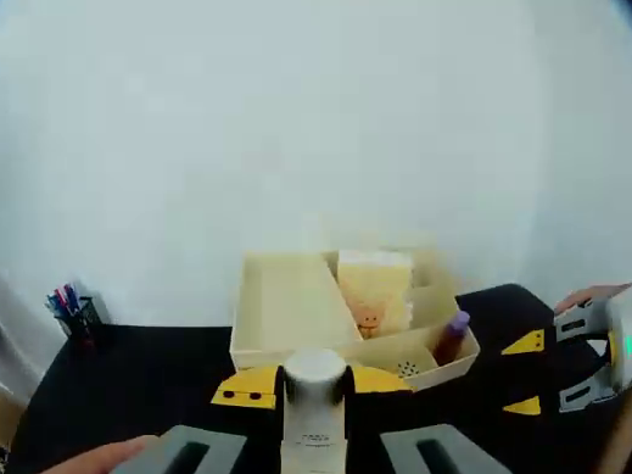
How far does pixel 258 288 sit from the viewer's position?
34.2cm

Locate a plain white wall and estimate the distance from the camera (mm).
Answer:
[301,104], 339 mm

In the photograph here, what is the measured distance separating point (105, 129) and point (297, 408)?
0.459m

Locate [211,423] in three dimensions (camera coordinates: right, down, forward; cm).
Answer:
(-3.2, 5.6, 5.9)

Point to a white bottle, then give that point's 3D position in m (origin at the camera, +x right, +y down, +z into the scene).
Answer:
(314, 427), at (0.000, 0.083, 0.091)

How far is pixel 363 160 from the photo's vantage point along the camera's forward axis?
388 millimetres

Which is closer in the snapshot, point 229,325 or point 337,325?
point 337,325

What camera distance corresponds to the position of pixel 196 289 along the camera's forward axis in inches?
16.70

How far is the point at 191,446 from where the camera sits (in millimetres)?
47

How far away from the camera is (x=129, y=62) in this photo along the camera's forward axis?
253mm

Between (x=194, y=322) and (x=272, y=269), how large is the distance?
0.216 metres

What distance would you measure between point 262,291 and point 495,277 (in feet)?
1.950

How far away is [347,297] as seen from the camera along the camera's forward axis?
377mm

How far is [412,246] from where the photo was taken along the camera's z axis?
1.534 feet

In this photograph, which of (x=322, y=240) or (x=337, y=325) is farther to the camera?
(x=322, y=240)

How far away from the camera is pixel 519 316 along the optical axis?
0.452 metres

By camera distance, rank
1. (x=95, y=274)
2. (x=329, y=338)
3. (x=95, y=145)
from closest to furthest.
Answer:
(x=329, y=338) < (x=95, y=145) < (x=95, y=274)

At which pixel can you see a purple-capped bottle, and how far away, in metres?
(452, 336), 0.330 metres

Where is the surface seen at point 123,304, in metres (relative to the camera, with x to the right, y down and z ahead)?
(-0.393, 0.133, 0.407)

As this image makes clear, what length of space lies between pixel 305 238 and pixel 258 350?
22.4 cm
